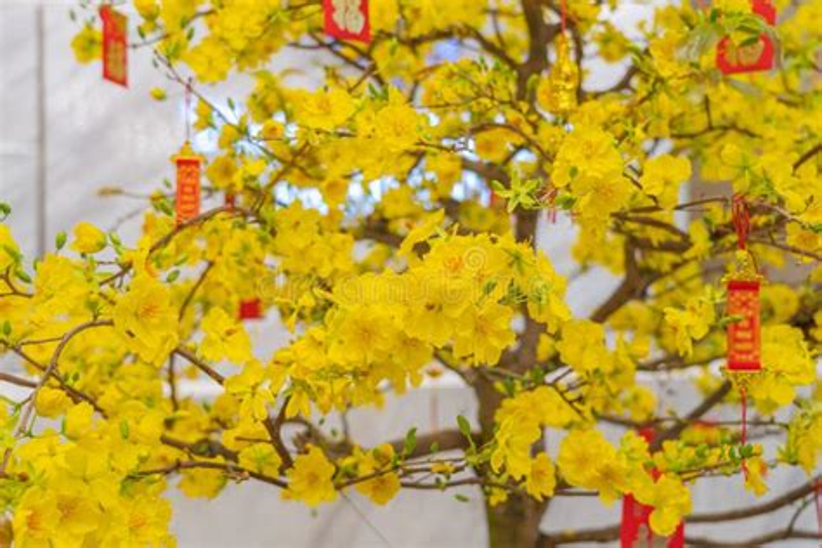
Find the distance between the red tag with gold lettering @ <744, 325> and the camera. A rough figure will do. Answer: About 1003 millimeters
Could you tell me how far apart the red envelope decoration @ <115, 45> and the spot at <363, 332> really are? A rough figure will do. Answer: About 442 millimeters
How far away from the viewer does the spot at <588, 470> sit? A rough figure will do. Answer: About 1047 millimeters
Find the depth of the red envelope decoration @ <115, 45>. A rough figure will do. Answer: About 1249 millimeters
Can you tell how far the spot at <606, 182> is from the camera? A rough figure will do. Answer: About 932 millimeters
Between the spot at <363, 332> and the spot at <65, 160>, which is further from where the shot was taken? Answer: The spot at <65, 160>
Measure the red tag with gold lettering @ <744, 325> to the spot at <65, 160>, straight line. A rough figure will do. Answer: About 896 millimeters
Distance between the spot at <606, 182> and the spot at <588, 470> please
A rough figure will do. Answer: About 211 millimeters
